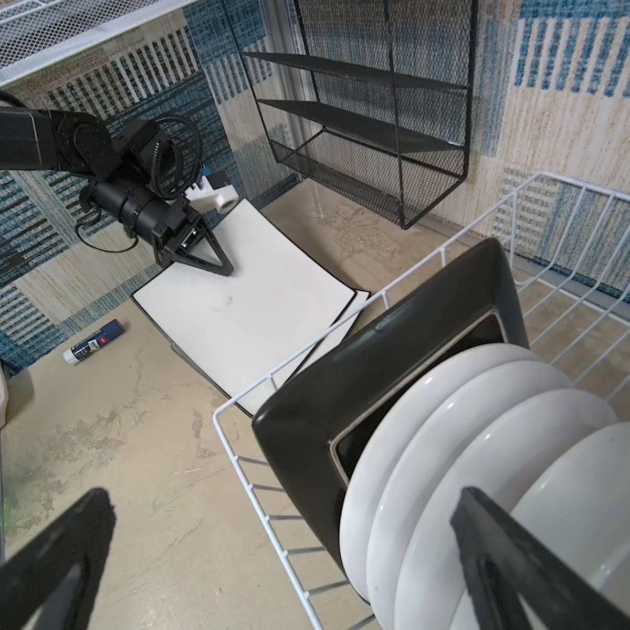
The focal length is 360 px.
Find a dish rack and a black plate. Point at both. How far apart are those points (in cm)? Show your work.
Dish rack: pixel (627, 263), depth ≈ 40.2 cm
Black plate: pixel (315, 421), depth ≈ 20.2 cm
Difference across the image ≈ 38.8 cm
Depth difference = 40.2 − 20.2 = 20.0 cm
Straight-line distance = √(difference across the image² + depth difference²) = √(38.8² + 20.0²) = 43.7 cm
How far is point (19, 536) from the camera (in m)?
0.424
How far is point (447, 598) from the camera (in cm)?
16.9
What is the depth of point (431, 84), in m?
0.434
